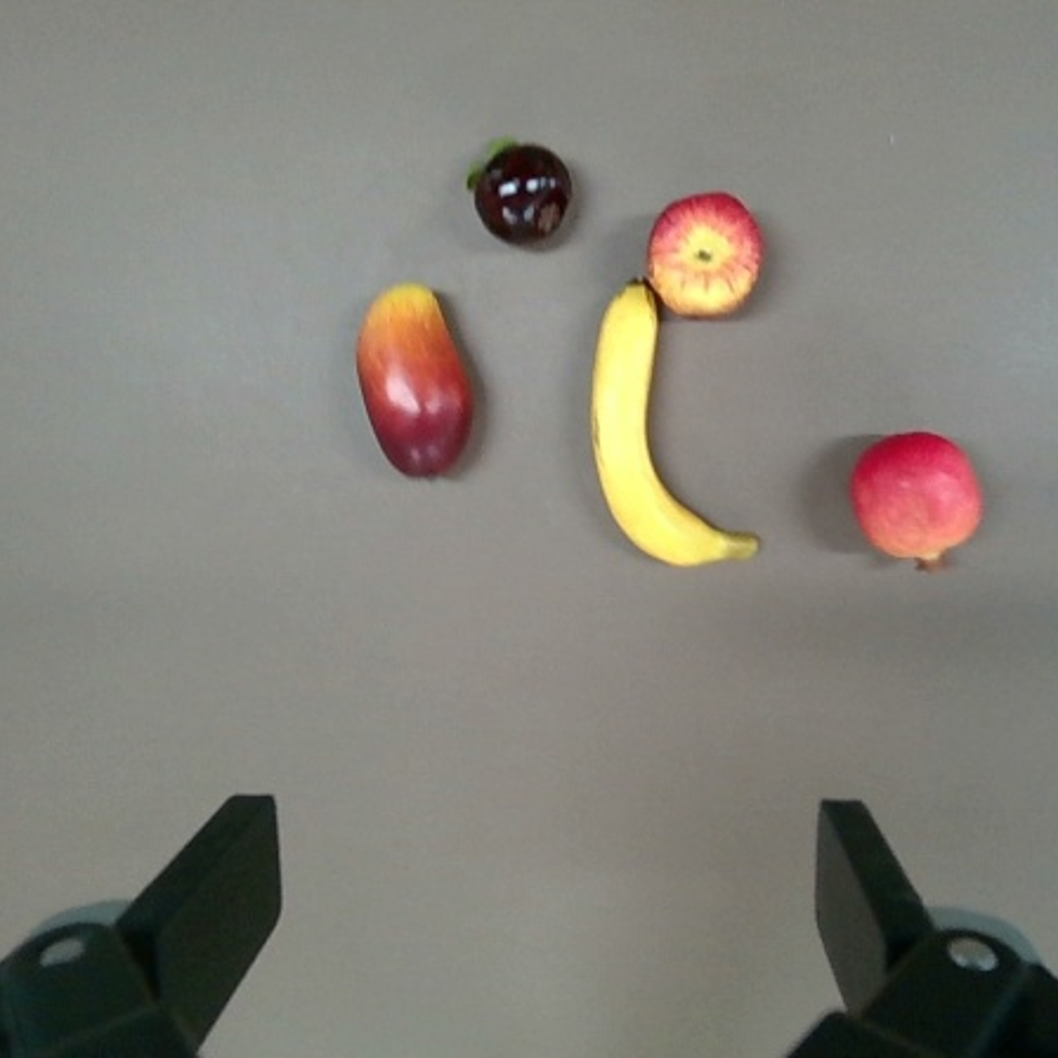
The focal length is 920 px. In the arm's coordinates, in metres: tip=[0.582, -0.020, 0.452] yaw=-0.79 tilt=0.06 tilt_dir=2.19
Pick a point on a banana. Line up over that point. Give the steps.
Banana: at (657, 525)
Where the gripper would land: (628, 545)
Gap right in the image ≈ 0.019 m
Gap up in the image ≈ 0.014 m
Image right, in the arm's axes = (cos(yaw), sin(yaw)) = (cos(-0.79), sin(-0.79)) = (0.704, -0.710)
Image up, in the arm's axes = (-sin(yaw), cos(yaw)) = (0.710, 0.704)
Move = gap right × image right + gap up × image up = 0.019 × (0.704, -0.710) + 0.014 × (0.710, 0.704) = (0.023, -0.004) m
New position = tip + move = (0.582, -0.020) + (0.023, -0.004) = (0.605, -0.024) m
Length of the move = √(0.023² + (-0.004)²) = 0.023 m
Lined up before the move (within 0.02 m)? 0.023 ≥ 0.02, so no
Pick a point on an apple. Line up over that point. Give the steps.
Apple: at (704, 237)
Where the gripper would land: (628, 545)
Gap right in the image ≈ 0.049 m
Gap up in the image ≈ 0.185 m
Image right, in the arm's axes = (cos(yaw), sin(yaw)) = (cos(-0.79), sin(-0.79)) = (0.704, -0.710)
Image up, in the arm's axes = (-sin(yaw), cos(yaw)) = (0.710, 0.704)
Move = gap right × image right + gap up × image up = 0.049 × (0.704, -0.710) + 0.185 × (0.710, 0.704) = (0.166, 0.095) m
New position = tip + move = (0.582, -0.020) + (0.166, 0.095) = (0.748, 0.075) m
Length of the move = √(0.166² + 0.095²) = 0.191 m
Lined up before the move (within 0.02 m)? 0.191 ≥ 0.02, so no
